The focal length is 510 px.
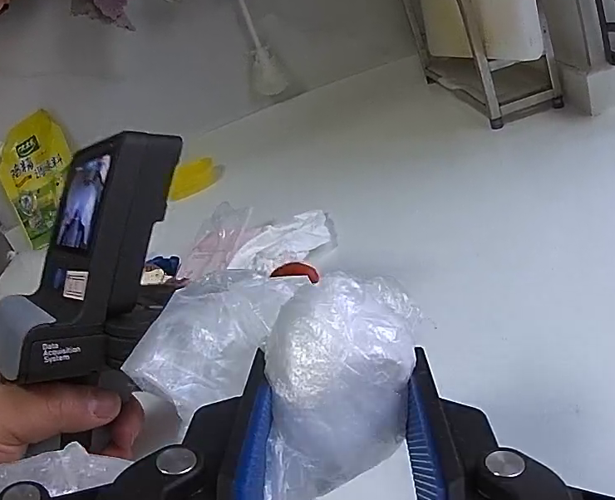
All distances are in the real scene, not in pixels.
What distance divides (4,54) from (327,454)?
0.719 m

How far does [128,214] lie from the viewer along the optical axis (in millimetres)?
204

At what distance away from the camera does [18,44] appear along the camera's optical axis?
1.905 ft

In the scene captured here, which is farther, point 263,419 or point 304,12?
point 304,12

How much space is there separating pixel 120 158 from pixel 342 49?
498 millimetres

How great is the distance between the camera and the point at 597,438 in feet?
0.585

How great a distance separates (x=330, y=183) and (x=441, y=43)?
224mm

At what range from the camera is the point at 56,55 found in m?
0.597

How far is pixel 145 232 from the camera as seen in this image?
0.210 metres

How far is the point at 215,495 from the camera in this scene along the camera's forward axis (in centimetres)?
7.3

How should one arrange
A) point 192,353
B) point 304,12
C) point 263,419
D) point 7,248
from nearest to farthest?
point 263,419 → point 192,353 → point 304,12 → point 7,248

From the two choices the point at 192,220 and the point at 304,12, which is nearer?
the point at 192,220

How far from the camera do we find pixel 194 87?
640 millimetres

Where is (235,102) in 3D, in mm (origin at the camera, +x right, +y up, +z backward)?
(-97, 195, -655)

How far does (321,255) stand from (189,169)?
324mm

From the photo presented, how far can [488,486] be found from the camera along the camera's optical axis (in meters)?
0.071

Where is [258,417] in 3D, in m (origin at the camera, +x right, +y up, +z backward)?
(-0.009, -0.032, -0.093)

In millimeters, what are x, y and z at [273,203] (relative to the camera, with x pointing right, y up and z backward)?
(-33, 45, -491)

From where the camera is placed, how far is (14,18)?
22.13 inches

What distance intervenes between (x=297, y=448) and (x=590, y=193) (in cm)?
30.2

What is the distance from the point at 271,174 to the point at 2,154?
41.9 centimetres

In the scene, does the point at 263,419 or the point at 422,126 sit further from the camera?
the point at 422,126

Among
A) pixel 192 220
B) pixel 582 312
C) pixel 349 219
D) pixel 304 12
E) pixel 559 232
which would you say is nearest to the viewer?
pixel 582 312
